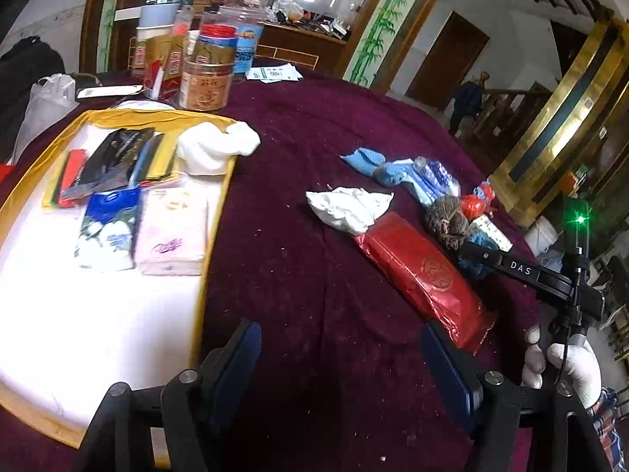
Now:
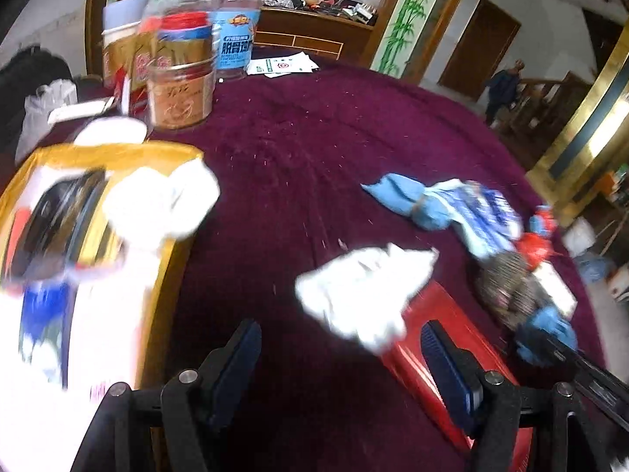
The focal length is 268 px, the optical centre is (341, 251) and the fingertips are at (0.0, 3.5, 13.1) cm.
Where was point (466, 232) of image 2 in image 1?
[415, 188]
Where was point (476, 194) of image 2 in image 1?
[423, 165]
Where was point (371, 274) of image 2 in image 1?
[350, 195]
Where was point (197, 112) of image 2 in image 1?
[219, 102]
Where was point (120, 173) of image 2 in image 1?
[172, 131]
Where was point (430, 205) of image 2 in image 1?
[388, 167]
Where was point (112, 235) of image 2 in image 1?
[178, 164]
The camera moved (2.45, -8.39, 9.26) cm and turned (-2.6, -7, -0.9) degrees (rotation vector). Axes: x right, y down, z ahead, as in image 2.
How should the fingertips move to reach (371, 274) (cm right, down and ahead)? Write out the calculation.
Same point in image 1: (350, 195)
Lens distortion: small
Without the rotation = (350, 195) rotated by (2.6, 7, 0.9) degrees = (384, 182)
Disparity in y = 182 − 274 = -92 px
Pixels from centre = 182 − 251 = -69 px
Depth = (focal length × move down − pixels from centre × move ahead) / disparity = (268 × (-8.39) − (-69) × 9.26) / (-92) = (-2248.52 − (-638.94)) / (-92) = -1609.58 / (-92) = 17.5 cm
Right of the camera = (x − centre x) × depth / focal length = (371 − 341) × 17.5 / 268 = 2.0 cm
Down from the camera = (y − centre y) × depth / focal length = (274 − 251) × 17.5 / 268 = 1.5 cm
Offset = (right, down, depth) − fingertips = (2.0, 1.5, 17.5) − (0.0, 3.5, 13.1) = (2.0, -2.0, 4.4) cm
Would the fingertips close on that exact spot? no
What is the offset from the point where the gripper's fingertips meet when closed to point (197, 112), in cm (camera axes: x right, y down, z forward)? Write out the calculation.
Same point in image 1: (219, 102)
Lens distortion: large, but it has little effect on this depth
Without the rotation = (219, 102) rotated by (2.6, 7, 0.9) degrees = (256, 91)
Disparity in x = 256 − 197 = 59 px
Pixels from centre = 256 − 341 = -85 px
Depth = (focal length × move right − pixels from centre × move ahead) / disparity = (268 × 2.45 − (-85) × 9.26) / 59 = (656.6 − (-787.1)) / 59 = 1443.7 / 59 = 24.5 cm
Right of the camera ≈ -16.6 cm
Down from the camera ≈ -15.9 cm
Offset = (right, down, depth) − fingertips = (-16.6, -15.9, 24.5) − (0.0, 3.5, 13.1) = (-16.6, -19.4, 11.4) cm
Would the fingertips close on that exact spot? no
